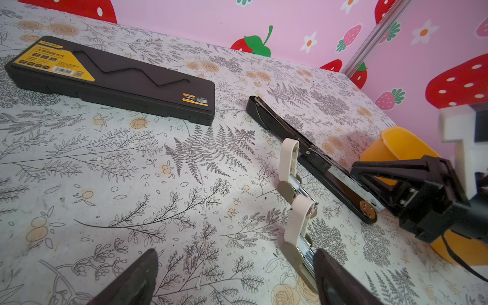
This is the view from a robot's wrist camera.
Fingertips: closer than 200 millimetres to the yellow label at pixel (44, 42)? Format: JSON -> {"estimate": false}
To point the jaws dead-on at the black case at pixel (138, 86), how much should they move horizontally and vertically in the tool frame? (in mm) Format: JSON Count right and down as positive. -> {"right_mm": -139, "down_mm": -66}
What is the projected distance from the fingertips to the black case along the approach direction? (in mm) Format: JSON -> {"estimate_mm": 204}
